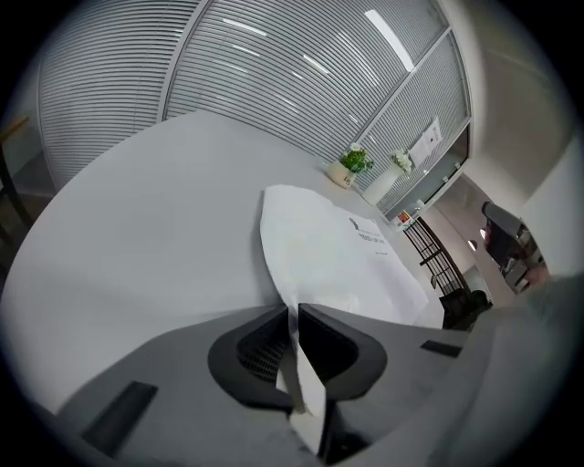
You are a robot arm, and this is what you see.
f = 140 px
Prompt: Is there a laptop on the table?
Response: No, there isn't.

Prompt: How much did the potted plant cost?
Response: I can't tell the plant's price from the photo.

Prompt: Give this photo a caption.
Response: A gripper holds the edge of a white paper item above a pale table in a room with slatted blinds.

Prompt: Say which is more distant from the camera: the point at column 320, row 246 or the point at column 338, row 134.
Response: The point at column 338, row 134 is deeper.

